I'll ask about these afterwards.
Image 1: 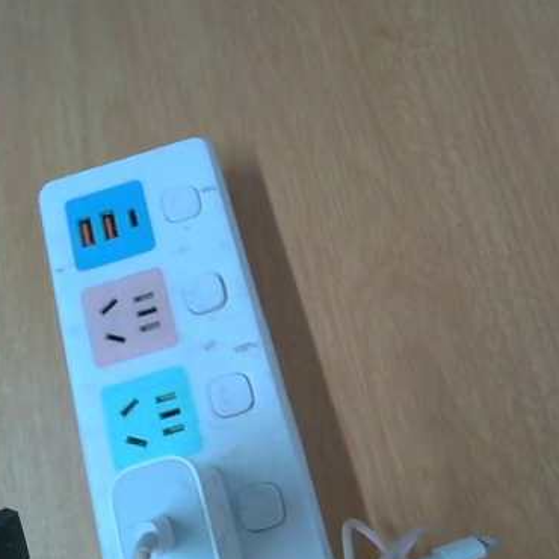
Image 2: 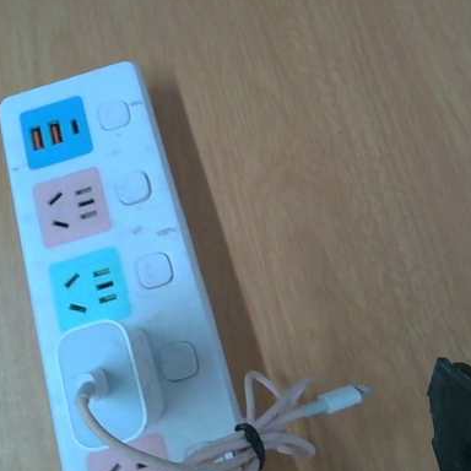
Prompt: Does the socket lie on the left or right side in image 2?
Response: left

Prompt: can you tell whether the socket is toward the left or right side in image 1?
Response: left

